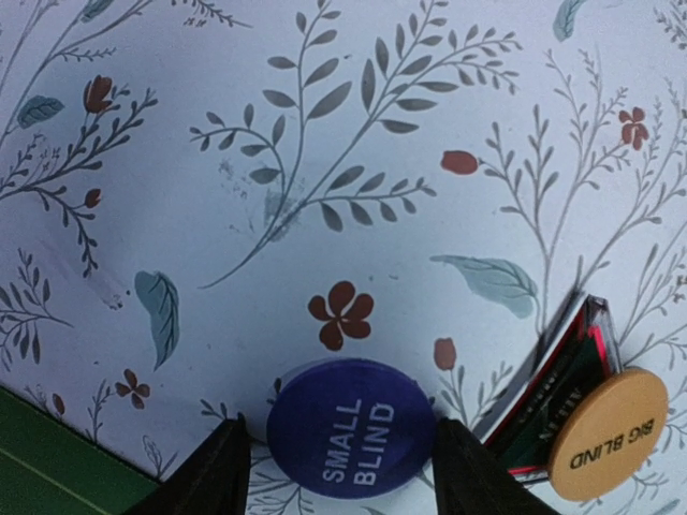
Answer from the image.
From the viewpoint of this photo, the spot at <586, 156> is 8.4cm away.
Straight-line distance, the spot at <534, 234> to the spot at <590, 184>: 2.4cm.
From the spot at <586, 156> to the spot at <275, 223> it is 8.7cm.
As the crow flies, the spot at <425, 247> to the spot at <293, 464> is 7.0cm.
